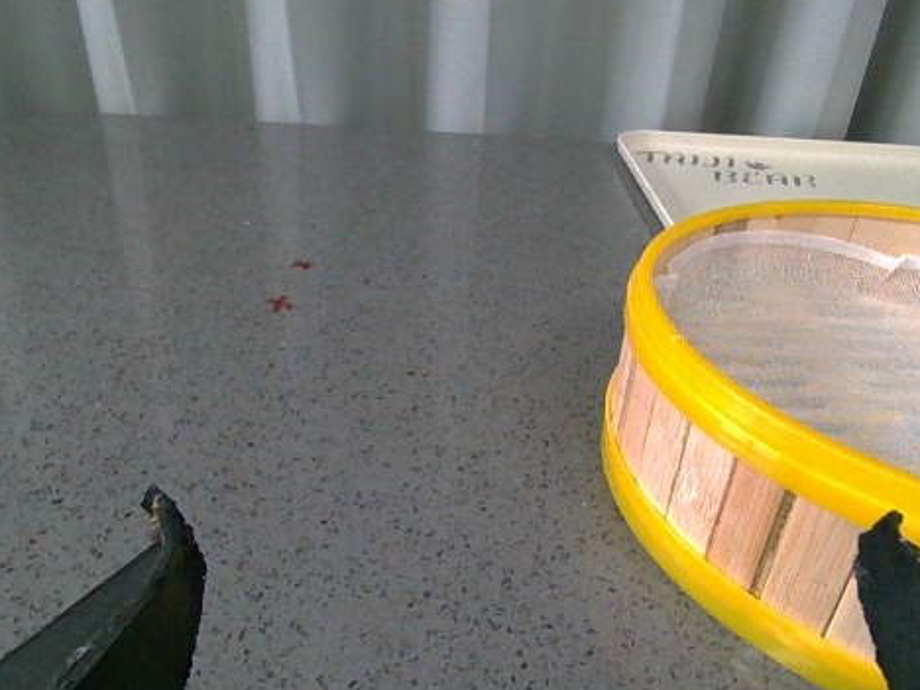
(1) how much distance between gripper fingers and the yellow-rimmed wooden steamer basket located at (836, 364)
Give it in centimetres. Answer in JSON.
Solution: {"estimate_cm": 24.7}
